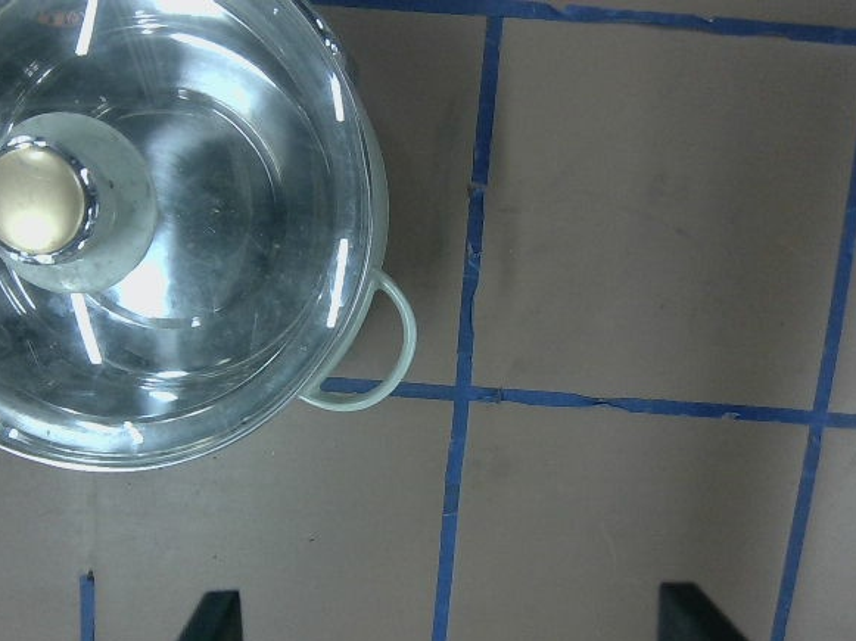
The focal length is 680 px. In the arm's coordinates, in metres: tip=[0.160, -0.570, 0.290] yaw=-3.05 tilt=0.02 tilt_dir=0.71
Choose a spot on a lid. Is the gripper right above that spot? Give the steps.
Lid: at (151, 227)
Going straight down, the gripper lands at: (420, 397)
Offset right in the picture ≈ -0.108 m
Offset up in the picture ≈ 0.098 m
Picture right, in the arm's axes = (cos(yaw), sin(yaw)) = (cos(-3.05), sin(-3.05)) = (-0.996, -0.091)
Picture up, in the arm's axes = (-sin(yaw), cos(yaw)) = (0.091, -0.996)
Move = offset right × picture right + offset up × picture up = -0.108 × (-0.996, -0.091) + 0.098 × (0.091, -0.996) = (0.116, -0.088) m
New position = tip + move = (0.160, -0.570) + (0.116, -0.088) = (0.276, -0.658) m
Length of the move = √(0.116² + (-0.088)²) = 0.146 m
Lined up (within 0.02 m)? 0.146 ≥ 0.02, so no
